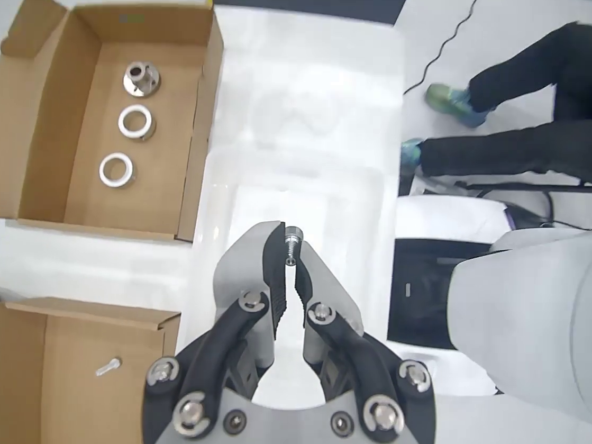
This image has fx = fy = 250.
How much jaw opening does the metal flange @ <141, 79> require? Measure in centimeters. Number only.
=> 5.5
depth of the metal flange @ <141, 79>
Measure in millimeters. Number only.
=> 356
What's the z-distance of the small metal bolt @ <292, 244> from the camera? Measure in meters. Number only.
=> 0.134
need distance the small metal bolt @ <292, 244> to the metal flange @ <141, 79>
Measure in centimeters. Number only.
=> 39.4
